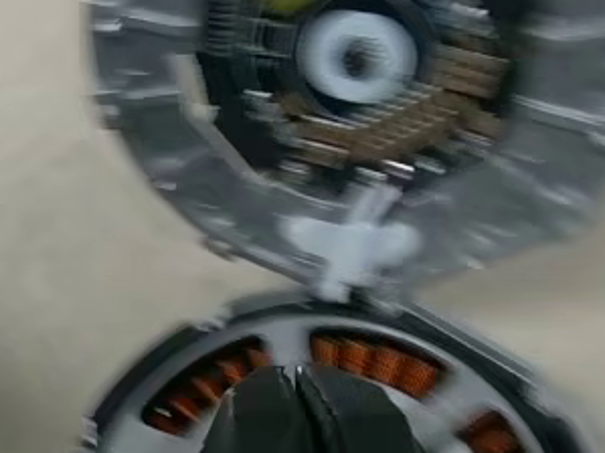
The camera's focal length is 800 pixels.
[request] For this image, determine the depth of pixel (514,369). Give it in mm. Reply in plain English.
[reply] Pixel (514,369) sits about 144mm away.
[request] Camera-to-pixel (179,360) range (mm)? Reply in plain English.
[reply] Roughly 136mm from the viewpoint.
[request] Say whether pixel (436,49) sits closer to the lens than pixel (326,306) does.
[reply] yes
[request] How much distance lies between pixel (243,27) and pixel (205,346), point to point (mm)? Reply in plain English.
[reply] My estimate is 54mm.
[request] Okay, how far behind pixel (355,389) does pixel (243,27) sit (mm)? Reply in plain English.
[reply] The gap is 52mm.
